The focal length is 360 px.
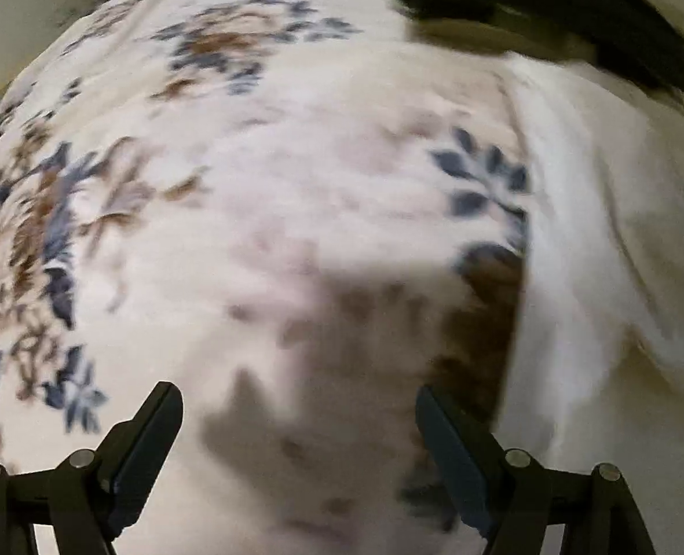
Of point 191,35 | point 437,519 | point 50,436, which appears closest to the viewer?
point 437,519

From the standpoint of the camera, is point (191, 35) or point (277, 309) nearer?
point (277, 309)

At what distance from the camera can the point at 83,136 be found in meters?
0.246

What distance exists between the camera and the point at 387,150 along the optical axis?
19.7 centimetres

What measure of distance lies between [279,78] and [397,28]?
0.386ft

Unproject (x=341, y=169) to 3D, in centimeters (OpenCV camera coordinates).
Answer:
(0.1, -6.1, 19.4)

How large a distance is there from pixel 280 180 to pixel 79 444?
0.198 m

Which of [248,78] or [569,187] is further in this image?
[248,78]

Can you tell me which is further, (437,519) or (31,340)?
(31,340)

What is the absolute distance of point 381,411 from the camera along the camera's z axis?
146 millimetres

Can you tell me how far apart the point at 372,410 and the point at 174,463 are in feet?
0.328

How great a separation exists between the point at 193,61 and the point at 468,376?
327mm

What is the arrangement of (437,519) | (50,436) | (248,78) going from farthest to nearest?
1. (248,78)
2. (50,436)
3. (437,519)

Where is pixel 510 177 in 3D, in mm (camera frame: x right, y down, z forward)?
(99, -58, 185)

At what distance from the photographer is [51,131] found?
26.5 centimetres

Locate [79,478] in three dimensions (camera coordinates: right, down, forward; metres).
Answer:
(-0.058, 0.046, 0.054)

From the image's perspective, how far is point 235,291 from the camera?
173 millimetres

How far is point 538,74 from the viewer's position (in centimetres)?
21.8

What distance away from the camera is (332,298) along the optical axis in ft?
0.548

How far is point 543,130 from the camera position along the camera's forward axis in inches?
7.74

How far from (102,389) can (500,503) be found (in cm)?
19.7

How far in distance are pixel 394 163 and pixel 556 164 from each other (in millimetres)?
106

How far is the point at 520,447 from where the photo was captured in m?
0.134
